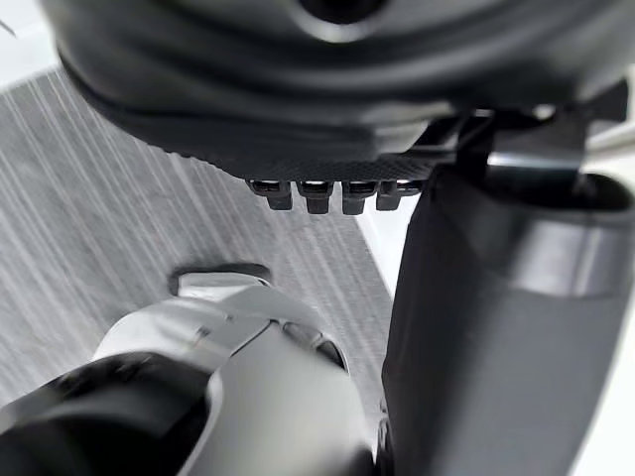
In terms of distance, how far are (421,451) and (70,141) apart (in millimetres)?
716

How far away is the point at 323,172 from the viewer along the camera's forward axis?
0.076 m

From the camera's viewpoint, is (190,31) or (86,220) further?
(86,220)

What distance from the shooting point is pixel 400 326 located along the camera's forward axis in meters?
0.068

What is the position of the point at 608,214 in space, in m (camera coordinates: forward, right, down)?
(0.039, 0.037, -0.005)

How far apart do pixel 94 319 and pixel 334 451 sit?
67.0cm

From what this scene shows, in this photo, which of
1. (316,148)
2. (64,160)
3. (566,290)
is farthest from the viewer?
(64,160)

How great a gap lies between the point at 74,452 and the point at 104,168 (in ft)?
2.145

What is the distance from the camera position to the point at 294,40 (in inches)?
1.68

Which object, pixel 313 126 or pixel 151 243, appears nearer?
pixel 313 126

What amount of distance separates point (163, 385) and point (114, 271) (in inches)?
24.66

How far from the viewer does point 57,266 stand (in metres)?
0.546

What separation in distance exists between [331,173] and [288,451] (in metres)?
0.065

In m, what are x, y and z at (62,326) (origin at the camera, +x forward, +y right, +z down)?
(0.555, -0.507, 0.138)

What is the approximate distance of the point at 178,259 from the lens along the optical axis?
0.580 meters

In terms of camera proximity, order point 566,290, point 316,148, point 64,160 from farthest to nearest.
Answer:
point 64,160 > point 316,148 > point 566,290

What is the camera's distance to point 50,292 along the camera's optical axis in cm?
54.7

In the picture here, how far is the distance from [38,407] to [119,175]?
63.2cm

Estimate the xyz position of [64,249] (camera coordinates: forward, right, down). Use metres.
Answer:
(0.545, -0.491, -0.007)

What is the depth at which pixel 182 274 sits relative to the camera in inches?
22.99

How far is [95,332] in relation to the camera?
0.567 meters

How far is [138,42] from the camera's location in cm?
4.4
